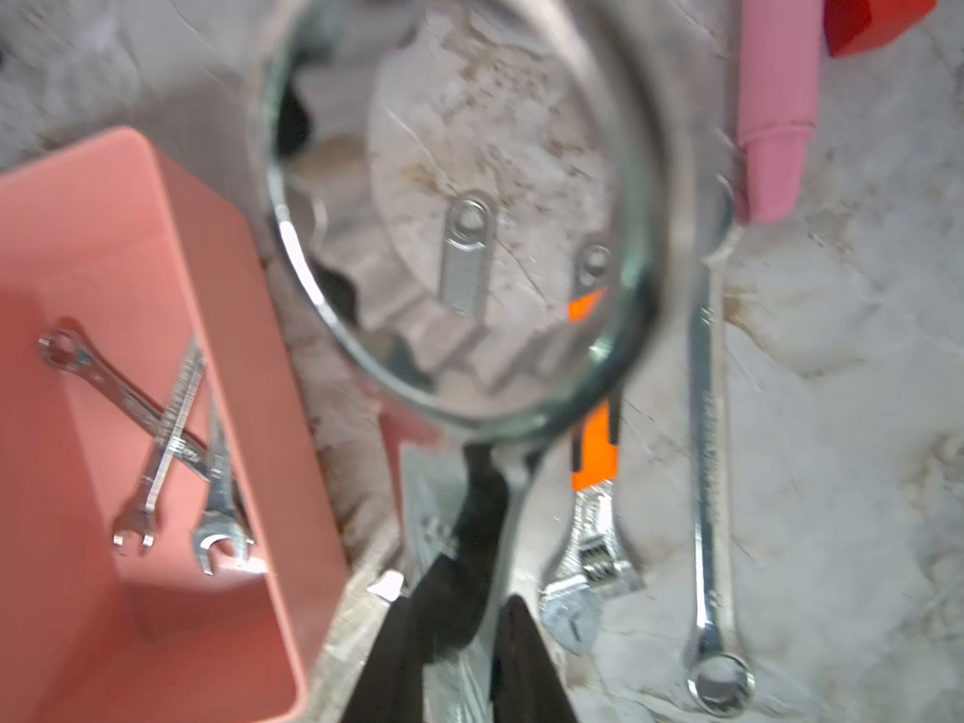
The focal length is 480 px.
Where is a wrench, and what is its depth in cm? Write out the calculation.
Position in the image: (719, 668)
Edge pixels: (707, 259), (721, 716)
Apparent size = √((721 − 707)² + (716 − 259)²) = 457 px
Physical size ≈ 22.9 cm
Depth = focal length × physical size ÷ apparent size = 480 × 22.9 ÷ 457 = 24.1 cm
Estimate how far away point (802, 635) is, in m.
0.25
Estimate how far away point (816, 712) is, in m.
0.25
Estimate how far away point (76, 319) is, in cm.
28.1
